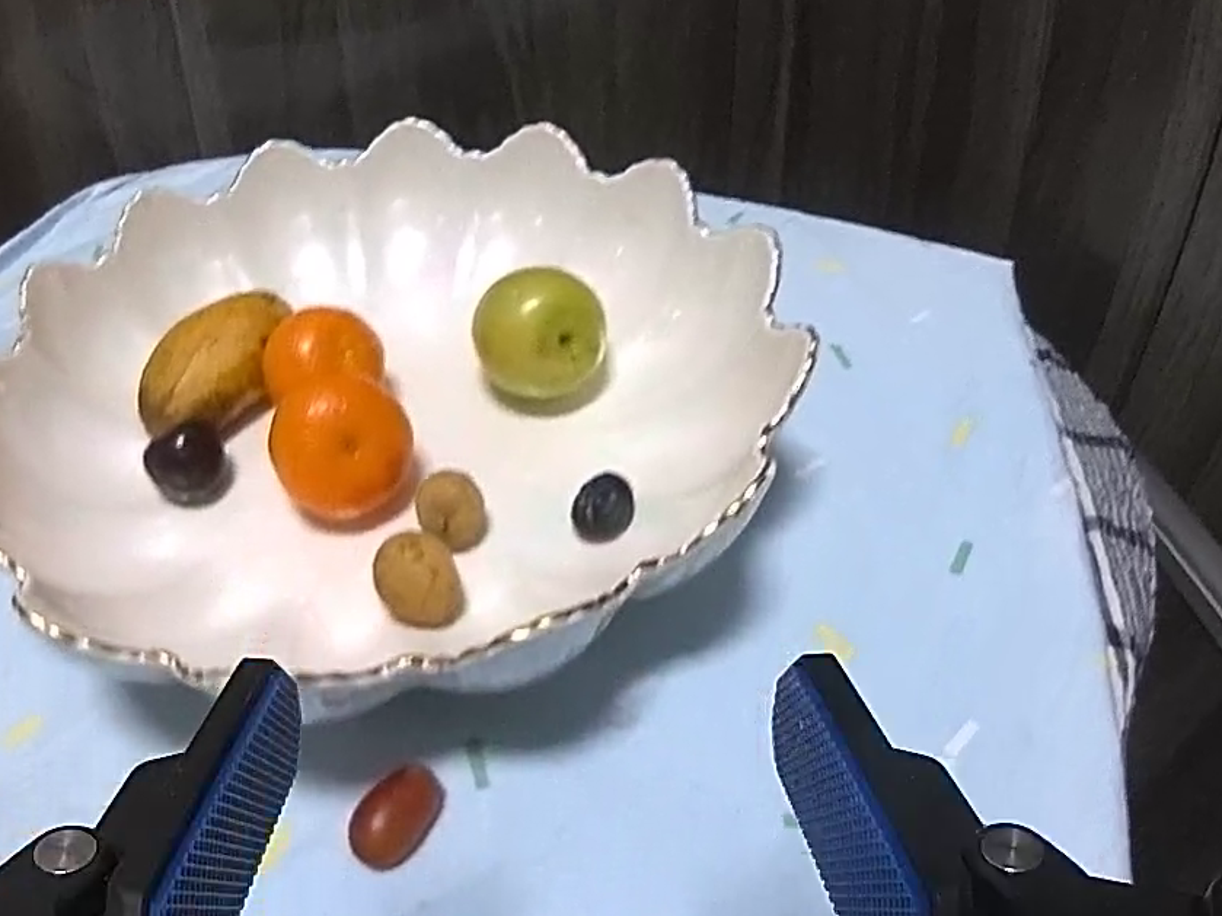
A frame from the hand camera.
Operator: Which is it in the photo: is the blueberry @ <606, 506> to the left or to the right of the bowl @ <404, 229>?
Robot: right
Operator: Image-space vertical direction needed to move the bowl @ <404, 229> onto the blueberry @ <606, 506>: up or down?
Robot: down
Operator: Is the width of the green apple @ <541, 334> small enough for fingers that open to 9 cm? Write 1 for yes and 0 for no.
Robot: 1
